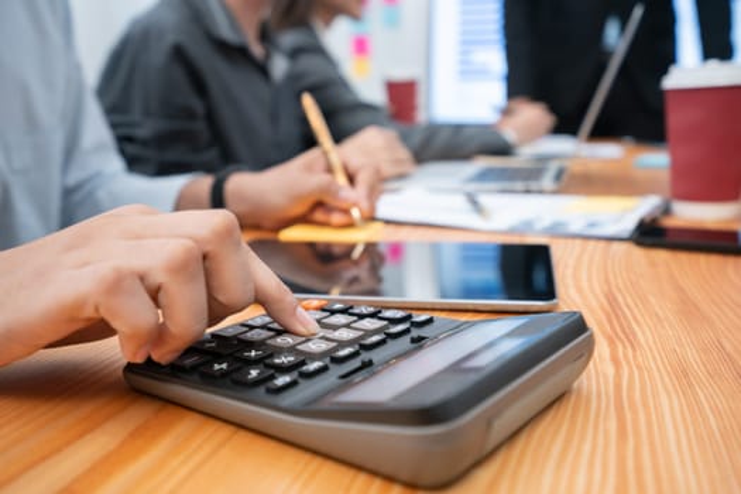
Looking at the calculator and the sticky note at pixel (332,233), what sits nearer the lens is the calculator.
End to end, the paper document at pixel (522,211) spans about 227 millimeters.
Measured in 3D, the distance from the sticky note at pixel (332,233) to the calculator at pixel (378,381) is 325 millimeters.
